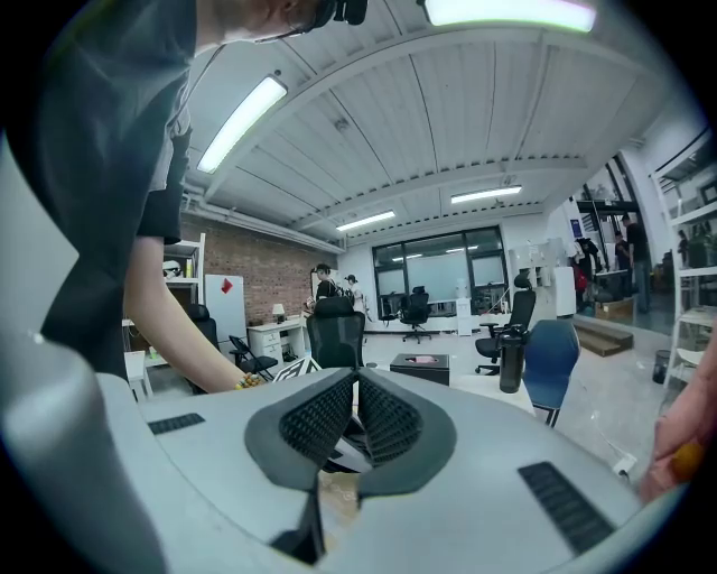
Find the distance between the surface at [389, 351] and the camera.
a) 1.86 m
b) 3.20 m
b) 3.20 m

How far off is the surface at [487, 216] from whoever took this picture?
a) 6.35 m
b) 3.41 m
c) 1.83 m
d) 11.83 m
b) 3.41 m

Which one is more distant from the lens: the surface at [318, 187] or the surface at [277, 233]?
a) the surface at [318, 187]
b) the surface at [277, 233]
b) the surface at [277, 233]

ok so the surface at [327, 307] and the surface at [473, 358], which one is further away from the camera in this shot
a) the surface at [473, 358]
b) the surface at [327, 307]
a) the surface at [473, 358]

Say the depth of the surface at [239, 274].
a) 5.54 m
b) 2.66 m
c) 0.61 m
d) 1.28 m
b) 2.66 m

